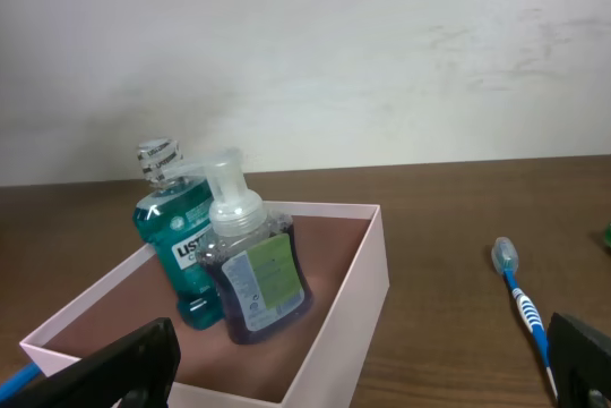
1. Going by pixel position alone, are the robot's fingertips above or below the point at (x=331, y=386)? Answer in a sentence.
In the image, the robot's fingertips are above the point at (x=331, y=386).
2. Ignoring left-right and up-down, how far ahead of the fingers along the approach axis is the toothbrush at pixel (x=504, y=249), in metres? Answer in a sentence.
Along the tool axis, the toothbrush at pixel (x=504, y=249) sits beyond the tool tip by 0.236 m.
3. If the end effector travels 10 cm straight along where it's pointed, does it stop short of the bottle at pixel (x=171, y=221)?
Yes.
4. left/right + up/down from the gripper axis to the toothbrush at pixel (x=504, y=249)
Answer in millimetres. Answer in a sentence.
To line the gripper up with the toothbrush at pixel (x=504, y=249) in its own frame, it should move 146 mm right and 119 mm down.
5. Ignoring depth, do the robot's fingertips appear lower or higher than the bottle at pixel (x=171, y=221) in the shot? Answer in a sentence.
The robot's fingertips are lower in the shot.
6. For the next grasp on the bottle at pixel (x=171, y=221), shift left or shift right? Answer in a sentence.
In this image, the bottle at pixel (x=171, y=221) sits on the gripper's left.
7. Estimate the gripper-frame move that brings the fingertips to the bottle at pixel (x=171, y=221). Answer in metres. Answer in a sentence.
The fingertips will meet the bottle at pixel (x=171, y=221) after a gripper-frame move of 0.148 m left, 0.065 m down and 0.189 m forward.
